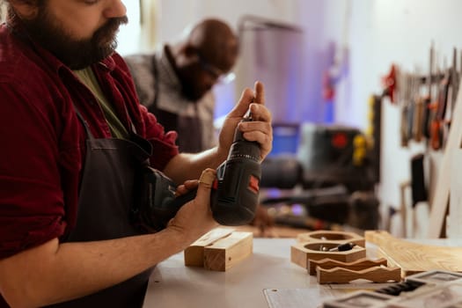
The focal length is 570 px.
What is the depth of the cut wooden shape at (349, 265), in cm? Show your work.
Endpoints: (307, 267), (387, 262)
Real size ≈ 15.6 cm
Size in the image = √((387 - 307)² + (267 - 262)²) = 80 px
Distance from the camera = focal length × real size / size in the image = 570 × 15.6 / 80 = 111.2 cm
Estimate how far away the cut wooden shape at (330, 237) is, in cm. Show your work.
Endpoints: (298, 234), (365, 240)
Real size ≈ 16.1 cm
Size in the image = √((365 - 298)² + (240 - 234)²) = 67 px
Distance from the camera = focal length × real size / size in the image = 570 × 16.1 / 67 = 137.0 cm
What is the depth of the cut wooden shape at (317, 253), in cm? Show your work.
Endpoints: (290, 257), (365, 250)
Real size ≈ 15.9 cm
Size in the image = √((365 - 290)² + (257 - 250)²) = 75 px
Distance from the camera = focal length × real size / size in the image = 570 × 15.9 / 75 = 120.8 cm
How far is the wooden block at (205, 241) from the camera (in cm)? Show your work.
Endpoints: (220, 227), (187, 266)
Real size ≈ 11.1 cm
Size in the image = √((220 - 187)² + (266 - 227)²) = 51 px
Distance from the camera = focal length × real size / size in the image = 570 × 11.1 / 51 = 124.1 cm
